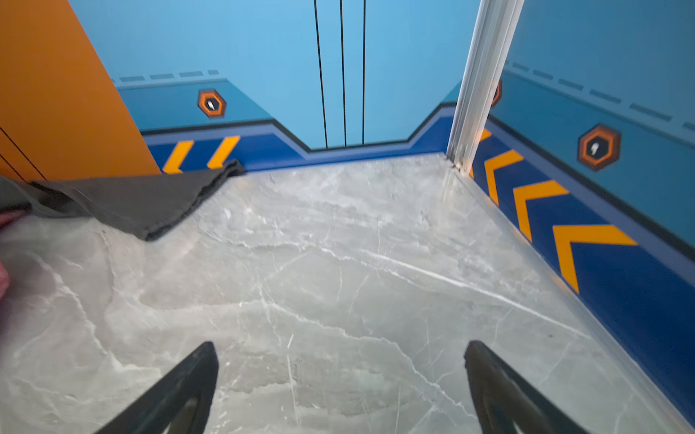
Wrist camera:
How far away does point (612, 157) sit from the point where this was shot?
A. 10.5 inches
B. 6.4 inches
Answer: A. 10.5 inches
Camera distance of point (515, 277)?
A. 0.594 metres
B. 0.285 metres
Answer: B. 0.285 metres
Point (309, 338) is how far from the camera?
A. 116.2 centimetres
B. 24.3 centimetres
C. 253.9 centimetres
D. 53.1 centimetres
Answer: B. 24.3 centimetres
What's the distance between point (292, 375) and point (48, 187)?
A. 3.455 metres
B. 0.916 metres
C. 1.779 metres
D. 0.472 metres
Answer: D. 0.472 metres
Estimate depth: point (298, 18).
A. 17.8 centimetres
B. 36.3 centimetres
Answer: B. 36.3 centimetres
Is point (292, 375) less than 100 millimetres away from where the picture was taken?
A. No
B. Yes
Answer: A. No
